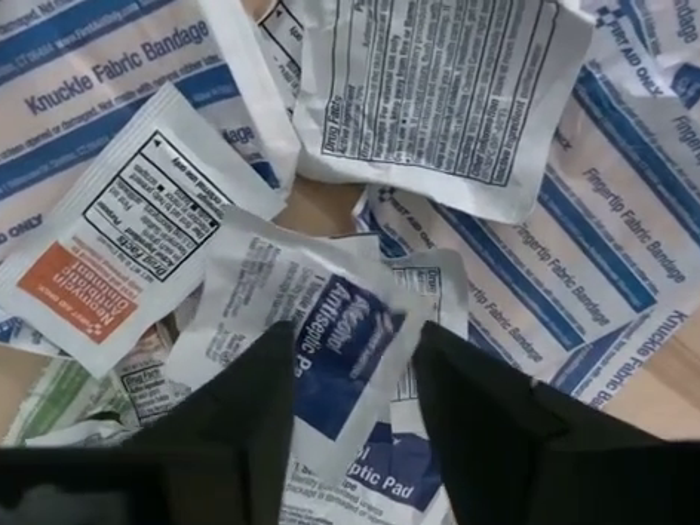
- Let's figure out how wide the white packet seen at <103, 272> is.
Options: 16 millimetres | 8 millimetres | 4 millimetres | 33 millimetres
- 33 millimetres
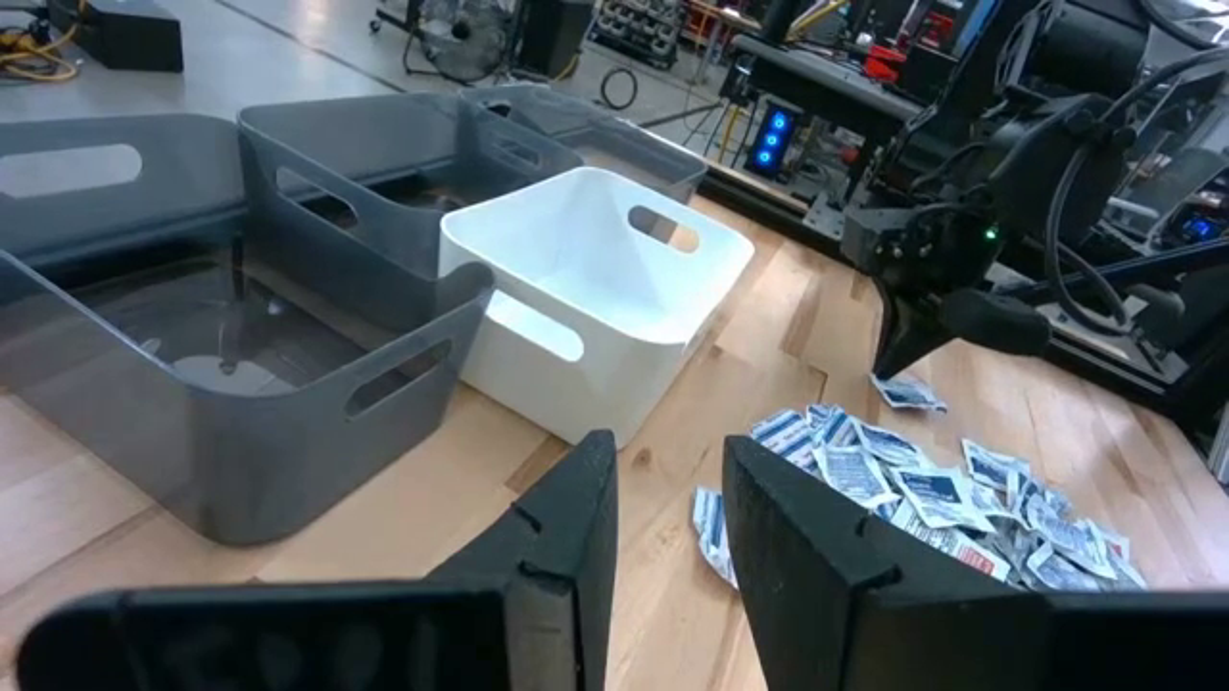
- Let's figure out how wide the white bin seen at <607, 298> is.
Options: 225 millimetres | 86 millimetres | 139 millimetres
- 139 millimetres
